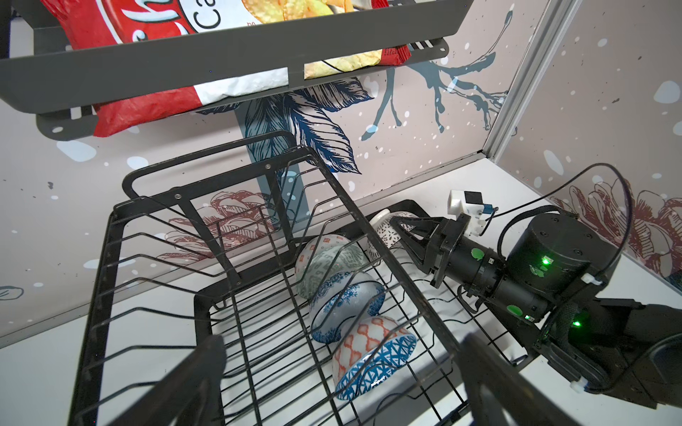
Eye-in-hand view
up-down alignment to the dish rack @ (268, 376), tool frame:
Down 26.3 cm
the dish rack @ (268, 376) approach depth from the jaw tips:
14.2 cm
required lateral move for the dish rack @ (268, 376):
Left
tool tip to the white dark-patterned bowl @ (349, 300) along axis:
17.1 cm
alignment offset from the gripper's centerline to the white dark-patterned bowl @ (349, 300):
Right 1.5 cm, down 15.8 cm
